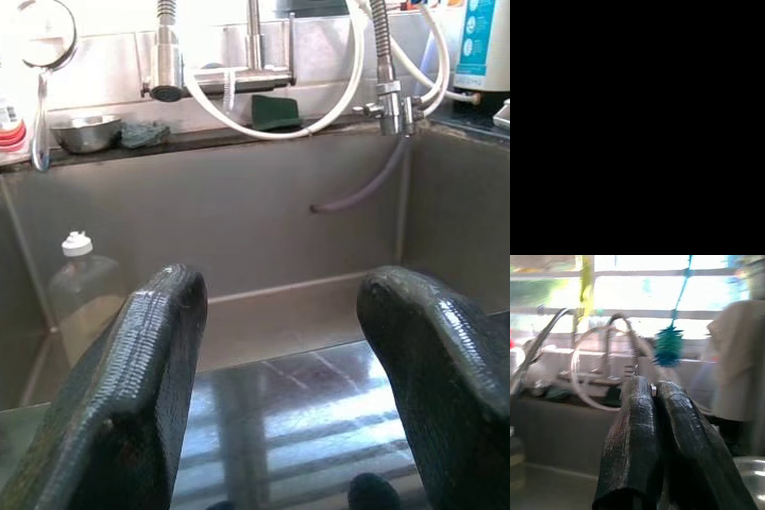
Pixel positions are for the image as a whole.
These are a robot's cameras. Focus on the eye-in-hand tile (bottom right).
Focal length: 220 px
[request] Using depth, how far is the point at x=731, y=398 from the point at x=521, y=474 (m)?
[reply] 0.559 metres
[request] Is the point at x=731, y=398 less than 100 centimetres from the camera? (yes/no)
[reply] yes
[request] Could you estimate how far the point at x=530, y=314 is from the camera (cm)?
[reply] 65.6 centimetres
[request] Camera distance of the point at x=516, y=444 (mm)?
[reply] 535 millimetres
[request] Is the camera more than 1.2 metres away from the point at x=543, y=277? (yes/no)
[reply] no
